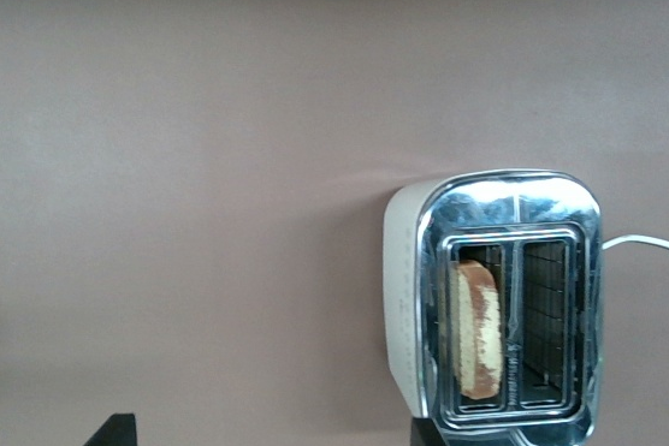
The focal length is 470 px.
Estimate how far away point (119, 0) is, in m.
0.51
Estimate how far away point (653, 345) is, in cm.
56.4
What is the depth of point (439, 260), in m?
0.37
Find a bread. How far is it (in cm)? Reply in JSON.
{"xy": [475, 309], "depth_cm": 34.6}
